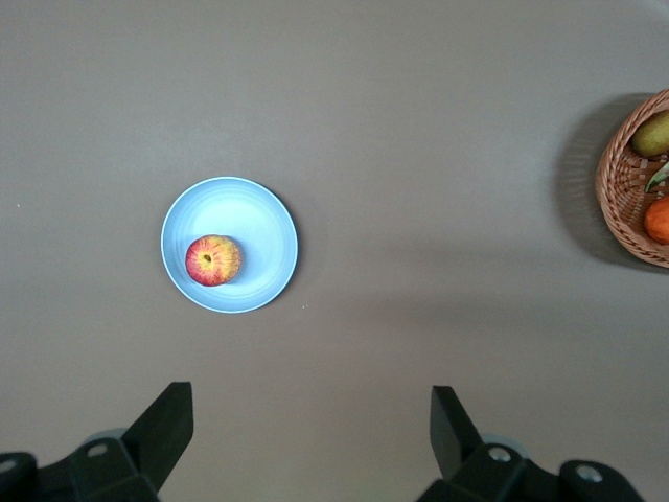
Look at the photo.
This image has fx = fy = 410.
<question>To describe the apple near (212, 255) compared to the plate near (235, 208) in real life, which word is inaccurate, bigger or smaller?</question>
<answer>bigger</answer>
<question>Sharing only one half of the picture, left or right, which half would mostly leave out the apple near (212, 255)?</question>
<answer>right</answer>
